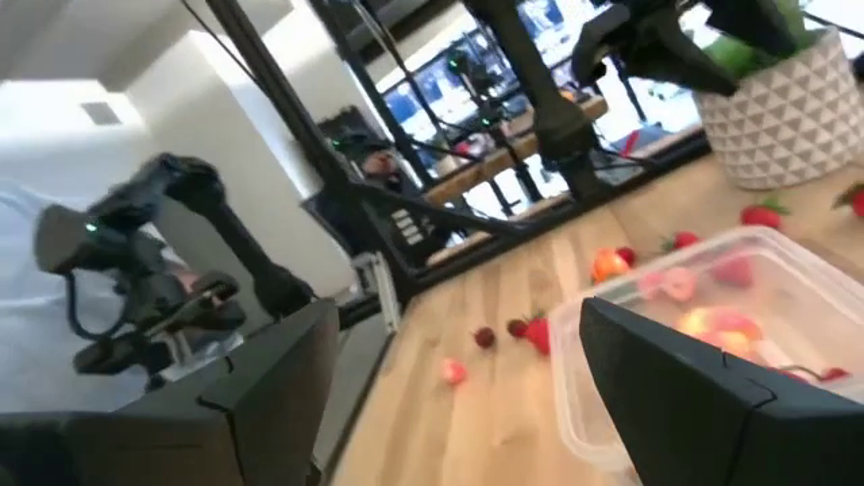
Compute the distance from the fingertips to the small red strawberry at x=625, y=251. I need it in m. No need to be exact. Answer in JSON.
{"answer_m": 0.44}

